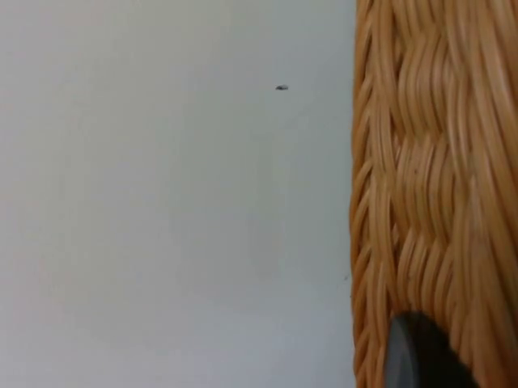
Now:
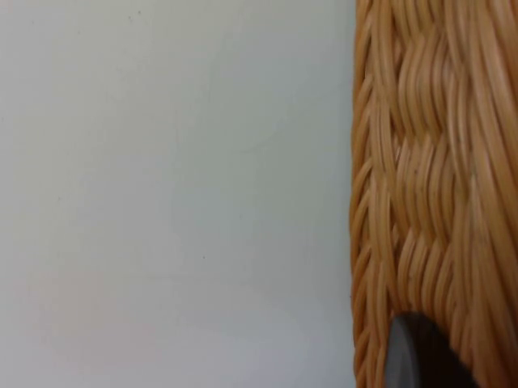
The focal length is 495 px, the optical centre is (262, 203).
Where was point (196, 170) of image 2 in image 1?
[54, 260]
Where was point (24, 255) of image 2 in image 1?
out of view
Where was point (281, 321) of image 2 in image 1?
out of view
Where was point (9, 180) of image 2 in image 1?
out of view
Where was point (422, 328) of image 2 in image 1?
on the gripper
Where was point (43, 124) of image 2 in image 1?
out of view
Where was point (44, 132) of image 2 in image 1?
out of view
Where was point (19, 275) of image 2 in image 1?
out of view
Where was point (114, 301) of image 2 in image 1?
out of view
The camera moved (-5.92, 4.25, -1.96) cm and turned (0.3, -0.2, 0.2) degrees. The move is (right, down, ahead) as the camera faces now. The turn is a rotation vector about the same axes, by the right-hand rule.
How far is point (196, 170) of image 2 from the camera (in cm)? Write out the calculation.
Match in image 1: (54, 260)
Lens distortion: small
Without the rotation = (54, 260) rotated by (-0.3, 0.2, -0.2) degrees = (56, 263)
Shift in x = 56 - 196 = -140 px
Pixels from centre = 56 - 262 = -206 px
Depth = (focal length × move right - pixels from centre × move ahead) / shift = (495 × (-5.92) - (-206) × (-1.96)) / (-140) = (-2930.4 - 403.76) / (-140) = -3334.16 / (-140) = 23.8 cm
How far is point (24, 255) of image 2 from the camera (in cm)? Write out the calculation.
Match in image 1: out of view, so can't triangulate
Estimated depth ≈ 20.8 cm
